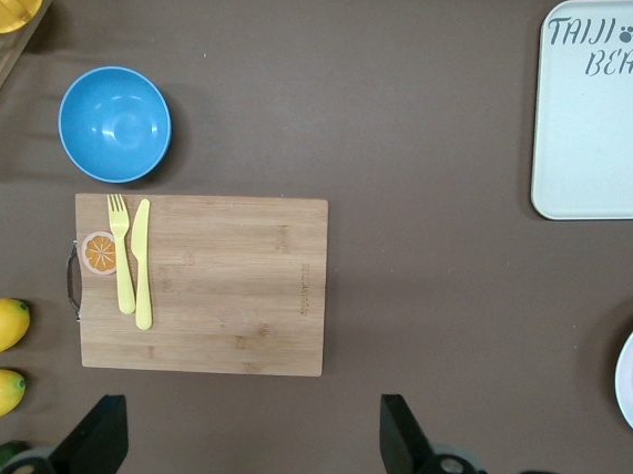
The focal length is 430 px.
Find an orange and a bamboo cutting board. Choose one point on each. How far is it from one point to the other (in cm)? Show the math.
Orange: at (99, 243), depth: about 55.1 cm
Bamboo cutting board: at (237, 264), depth: about 55.4 cm
Offset across the image: about 18.0 cm
Depth offset = 55.4 - 55.1 = 0.3 cm
Total distance = sqrt(offset across the image^2 + depth offset^2) = sqrt(18.0^2 + 0.3^2) = 18.0 cm
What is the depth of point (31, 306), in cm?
57.7
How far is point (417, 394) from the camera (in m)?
0.580
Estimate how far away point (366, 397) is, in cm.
58.1
